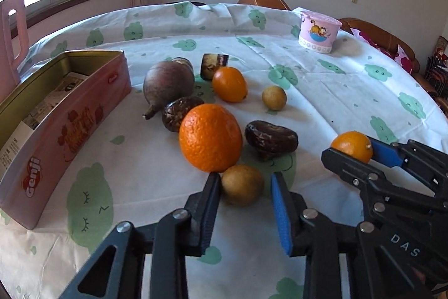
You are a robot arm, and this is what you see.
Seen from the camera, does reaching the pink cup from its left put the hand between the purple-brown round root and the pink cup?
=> yes
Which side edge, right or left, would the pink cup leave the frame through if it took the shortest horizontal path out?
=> right
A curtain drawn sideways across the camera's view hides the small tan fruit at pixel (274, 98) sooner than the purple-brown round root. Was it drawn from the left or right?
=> right
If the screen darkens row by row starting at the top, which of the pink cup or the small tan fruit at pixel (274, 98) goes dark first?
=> the pink cup
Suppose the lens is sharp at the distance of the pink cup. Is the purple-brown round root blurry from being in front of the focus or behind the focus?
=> in front of the focus
